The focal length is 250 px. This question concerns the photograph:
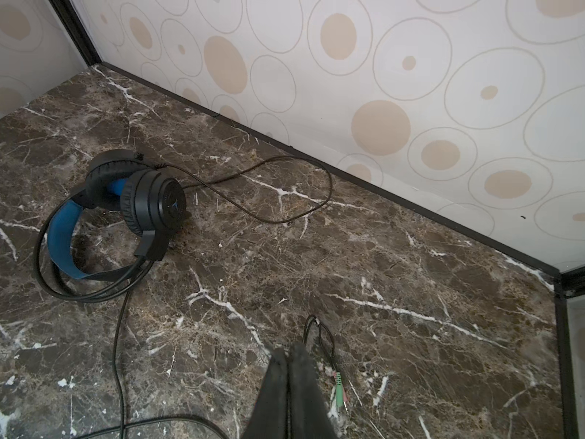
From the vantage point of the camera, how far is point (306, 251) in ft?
1.389

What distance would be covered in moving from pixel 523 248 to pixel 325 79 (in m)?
0.472

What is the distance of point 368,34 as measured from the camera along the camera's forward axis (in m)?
0.350

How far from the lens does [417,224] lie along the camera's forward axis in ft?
1.537

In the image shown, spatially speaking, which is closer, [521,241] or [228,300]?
[228,300]

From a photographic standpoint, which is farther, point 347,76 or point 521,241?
point 521,241

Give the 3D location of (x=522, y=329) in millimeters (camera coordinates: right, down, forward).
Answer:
(357, 160, 390)

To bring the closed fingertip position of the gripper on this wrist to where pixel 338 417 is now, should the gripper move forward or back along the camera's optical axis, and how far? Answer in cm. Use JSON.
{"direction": "forward", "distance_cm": 22.3}

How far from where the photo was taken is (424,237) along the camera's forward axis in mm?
456

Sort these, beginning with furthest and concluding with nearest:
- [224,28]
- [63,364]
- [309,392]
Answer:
[224,28] → [63,364] → [309,392]

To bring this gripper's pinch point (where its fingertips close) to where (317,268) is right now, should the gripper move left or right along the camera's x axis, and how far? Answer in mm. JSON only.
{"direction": "right", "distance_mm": 43}

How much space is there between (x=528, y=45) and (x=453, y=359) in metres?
0.385

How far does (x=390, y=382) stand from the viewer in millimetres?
341

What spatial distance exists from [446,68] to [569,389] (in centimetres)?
48.1

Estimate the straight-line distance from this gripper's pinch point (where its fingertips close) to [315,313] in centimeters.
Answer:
29.6

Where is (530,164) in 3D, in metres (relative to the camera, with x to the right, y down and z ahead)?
(0.353, -0.077, 0.370)

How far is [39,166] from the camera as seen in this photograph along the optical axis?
0.462m

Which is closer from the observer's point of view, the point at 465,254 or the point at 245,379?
the point at 245,379

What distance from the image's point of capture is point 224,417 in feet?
1.011

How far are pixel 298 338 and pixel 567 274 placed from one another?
0.507 m

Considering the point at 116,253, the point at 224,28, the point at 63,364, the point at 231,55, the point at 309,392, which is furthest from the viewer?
the point at 231,55

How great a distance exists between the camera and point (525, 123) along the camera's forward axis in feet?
1.104

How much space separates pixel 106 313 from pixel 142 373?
0.327ft

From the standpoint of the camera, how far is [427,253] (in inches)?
17.36

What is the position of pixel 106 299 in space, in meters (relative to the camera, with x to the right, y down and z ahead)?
(-0.266, 0.107, 0.349)

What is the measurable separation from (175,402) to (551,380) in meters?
0.520

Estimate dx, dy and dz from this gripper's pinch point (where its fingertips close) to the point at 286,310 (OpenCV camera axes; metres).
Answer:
(-0.006, 0.080, 0.280)
